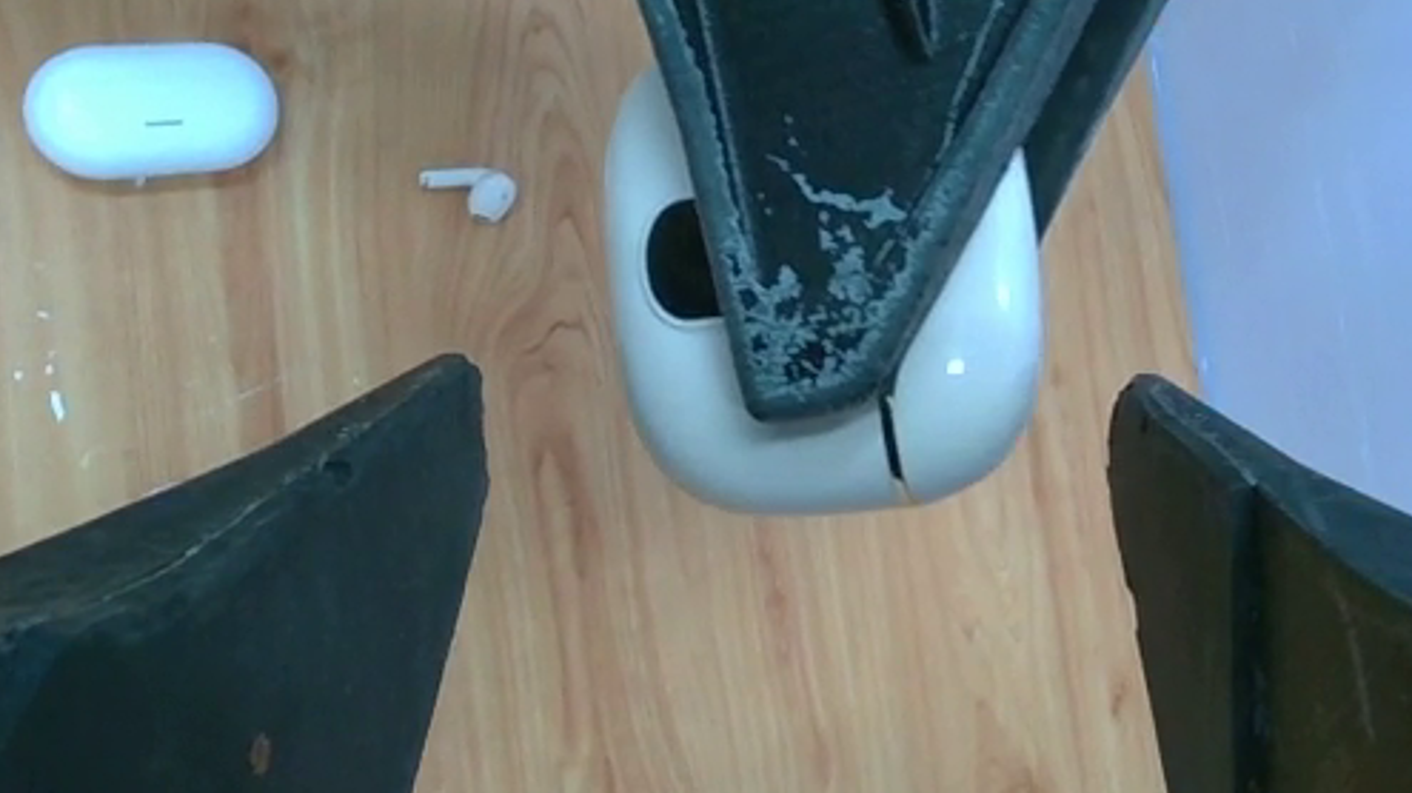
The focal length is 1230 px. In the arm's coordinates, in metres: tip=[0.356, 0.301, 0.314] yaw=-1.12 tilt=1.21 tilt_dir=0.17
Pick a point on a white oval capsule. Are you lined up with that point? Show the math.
White oval capsule: at (155, 109)
Going straight down, the gripper lands at: (794, 395)
Offset right in the image ≈ -0.048 m
Offset up in the image ≈ 0.109 m
Image right, in the arm's axes = (cos(yaw), sin(yaw)) = (cos(-1.12), sin(-1.12)) = (0.436, -0.900)
Image up, in the arm's axes = (-sin(yaw), cos(yaw)) = (0.900, 0.436)
Move = offset right * image right + offset up * image up = -0.048 * (0.436, -0.900) + 0.109 * (0.900, 0.436) = (0.077, 0.091) m
New position = tip + move = (0.356, 0.301) + (0.077, 0.091) = (0.433, 0.392) m
Length of the move = sqrt(0.077^2 + 0.091^2) = 0.119 m
Lined up (within 0.02 m)? 0.119 >= 0.02, so no
